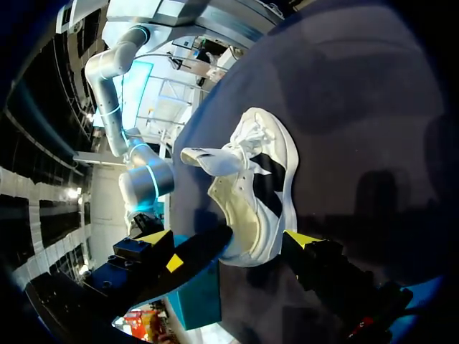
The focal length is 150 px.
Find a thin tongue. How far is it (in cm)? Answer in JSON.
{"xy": [219, 163], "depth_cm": 18.8}
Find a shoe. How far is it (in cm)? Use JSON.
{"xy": [254, 168], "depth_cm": 21.8}
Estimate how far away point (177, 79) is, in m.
2.931
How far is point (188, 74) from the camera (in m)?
2.931
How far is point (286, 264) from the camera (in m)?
0.225
